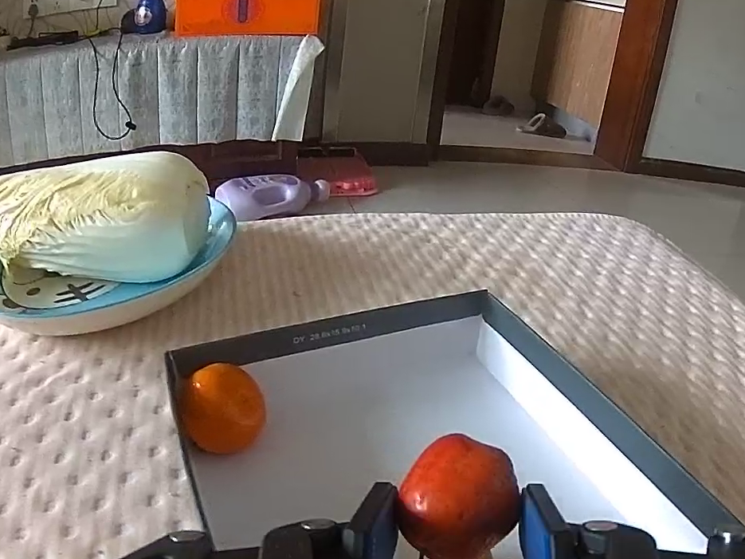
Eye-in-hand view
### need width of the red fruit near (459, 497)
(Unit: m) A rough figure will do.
0.03 m

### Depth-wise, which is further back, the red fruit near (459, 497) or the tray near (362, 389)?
the tray

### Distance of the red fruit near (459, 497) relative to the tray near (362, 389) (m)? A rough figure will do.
0.17 m

